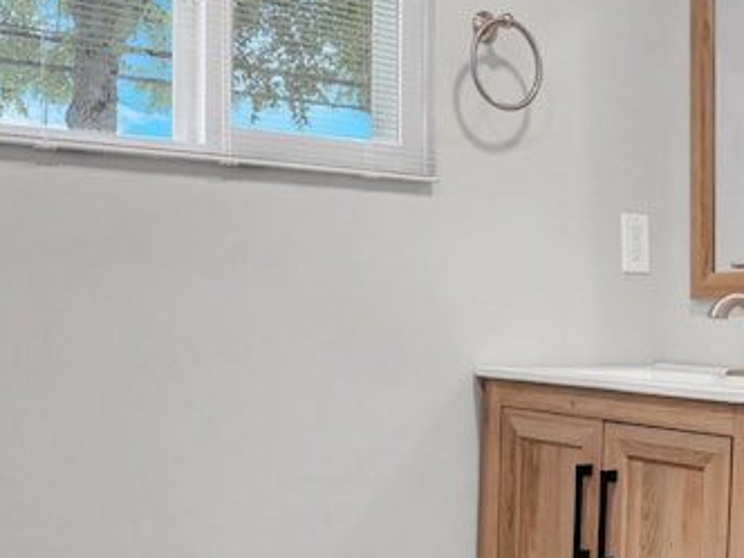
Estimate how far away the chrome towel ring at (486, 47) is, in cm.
224.4
